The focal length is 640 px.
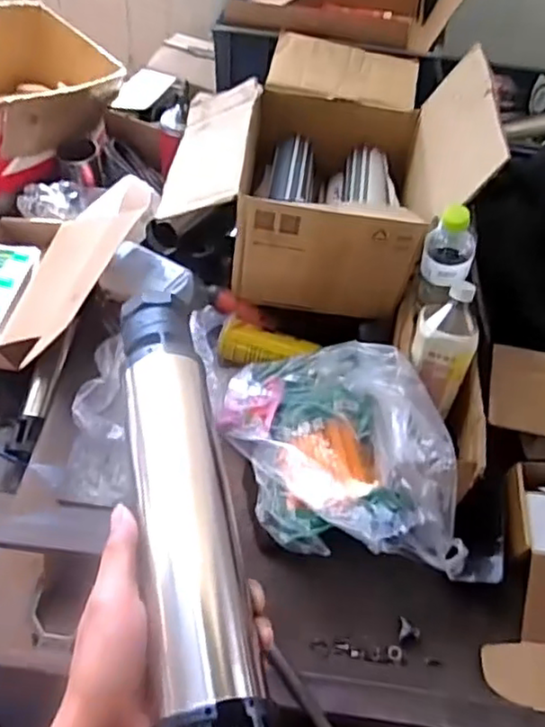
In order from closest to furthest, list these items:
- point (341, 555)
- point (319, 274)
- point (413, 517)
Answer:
point (413, 517), point (341, 555), point (319, 274)

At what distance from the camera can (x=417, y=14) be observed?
1272 millimetres

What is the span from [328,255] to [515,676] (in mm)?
589

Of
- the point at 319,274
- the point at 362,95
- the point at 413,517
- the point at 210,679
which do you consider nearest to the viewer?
the point at 210,679

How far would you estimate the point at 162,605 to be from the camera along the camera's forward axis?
1.169ft

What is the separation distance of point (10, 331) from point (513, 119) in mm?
1141

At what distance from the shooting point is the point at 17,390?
106.5cm

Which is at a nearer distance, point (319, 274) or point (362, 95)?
point (319, 274)

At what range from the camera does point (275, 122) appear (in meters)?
1.057

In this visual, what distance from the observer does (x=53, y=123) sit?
1171 mm

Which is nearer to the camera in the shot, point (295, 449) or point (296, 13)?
point (295, 449)

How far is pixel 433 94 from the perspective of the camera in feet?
3.304

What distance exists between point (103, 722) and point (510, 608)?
65.1cm

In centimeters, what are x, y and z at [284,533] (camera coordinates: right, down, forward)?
(1.6, 21.9, 83.2)

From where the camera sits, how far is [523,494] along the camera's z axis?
2.805ft

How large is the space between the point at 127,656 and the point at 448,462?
510mm

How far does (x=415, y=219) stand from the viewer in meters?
0.879

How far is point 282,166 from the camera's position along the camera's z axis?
41.09 inches

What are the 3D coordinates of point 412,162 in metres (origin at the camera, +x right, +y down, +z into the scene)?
(0.229, -0.330, 1.056)

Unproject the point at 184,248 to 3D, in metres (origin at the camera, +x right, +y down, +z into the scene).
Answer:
(-0.156, -0.204, 1.145)

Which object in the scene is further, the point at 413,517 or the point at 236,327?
the point at 236,327

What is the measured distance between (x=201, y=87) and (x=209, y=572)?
1.093 meters

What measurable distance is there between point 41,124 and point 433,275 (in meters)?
0.757
